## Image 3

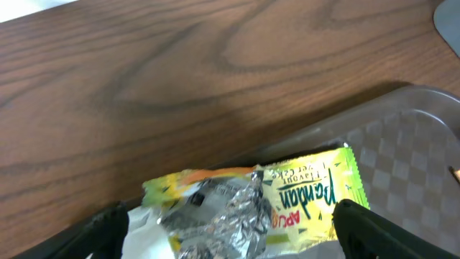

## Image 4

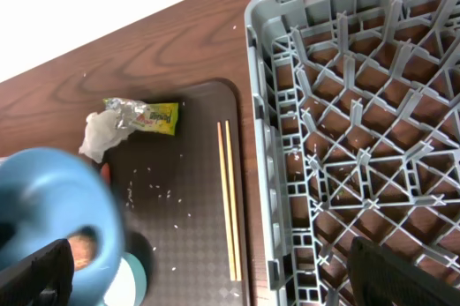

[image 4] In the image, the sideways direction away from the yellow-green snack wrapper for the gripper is right.
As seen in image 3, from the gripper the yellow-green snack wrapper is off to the right.
